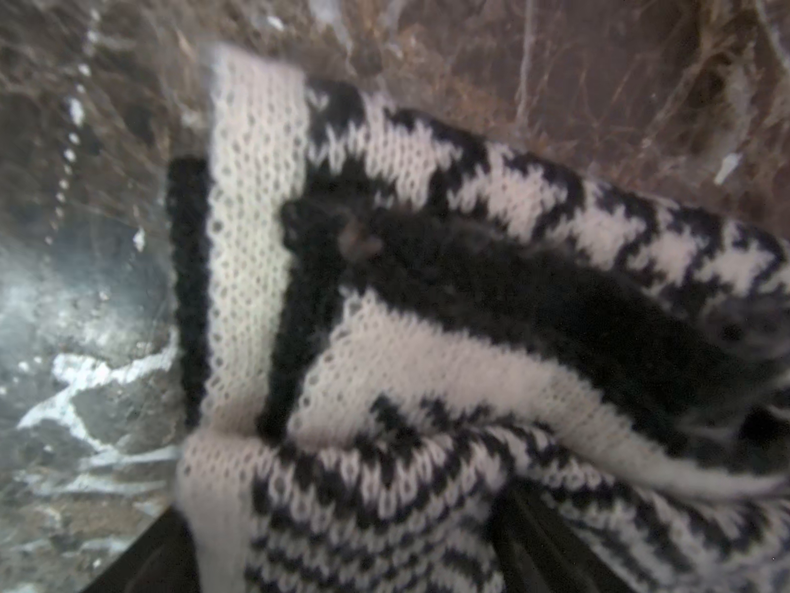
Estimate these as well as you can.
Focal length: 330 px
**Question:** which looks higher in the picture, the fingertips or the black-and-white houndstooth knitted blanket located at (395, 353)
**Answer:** The black-and-white houndstooth knitted blanket located at (395, 353) is higher in the picture.

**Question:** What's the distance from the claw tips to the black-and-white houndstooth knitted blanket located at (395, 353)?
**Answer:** Distance is 2.1 in.

